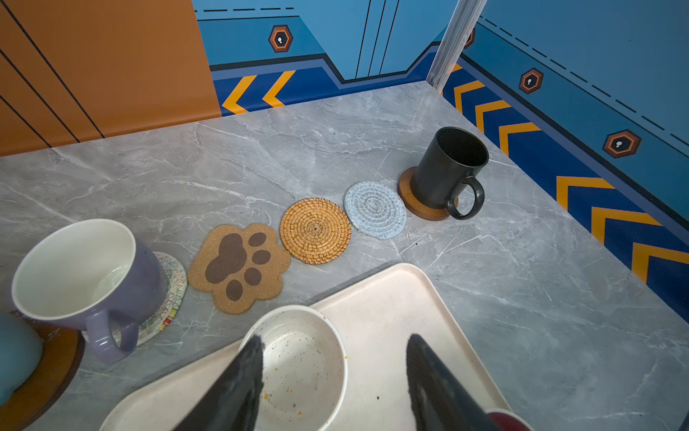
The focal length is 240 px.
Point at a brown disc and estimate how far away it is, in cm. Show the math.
Location: (314, 225)
Endpoints: (285, 214), (346, 247)
Size in pixels = √((346 - 285)² + (247 - 214)²) = 69 px
Real size ≈ 10.5 cm
Distance = focal length · real size / size in pixels = 240 · 10.5 / 69 = 36.5 cm
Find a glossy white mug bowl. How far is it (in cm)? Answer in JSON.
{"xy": [305, 364], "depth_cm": 27.0}
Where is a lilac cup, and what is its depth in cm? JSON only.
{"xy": [89, 280], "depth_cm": 26.9}
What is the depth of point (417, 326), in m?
0.31
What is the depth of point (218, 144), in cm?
43.7
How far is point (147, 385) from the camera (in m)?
0.24
